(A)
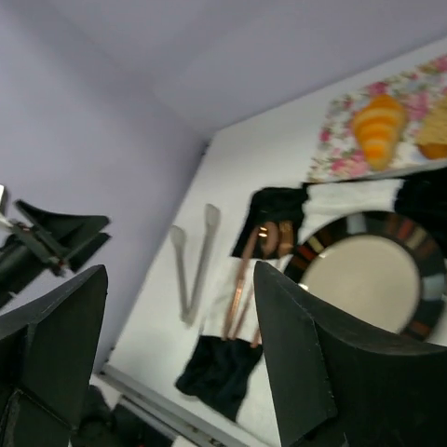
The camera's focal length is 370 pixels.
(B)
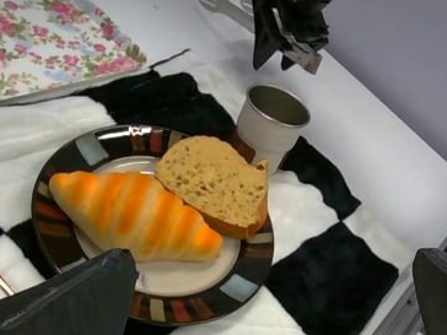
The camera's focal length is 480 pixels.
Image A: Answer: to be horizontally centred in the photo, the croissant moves left.
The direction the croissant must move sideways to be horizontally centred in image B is right.
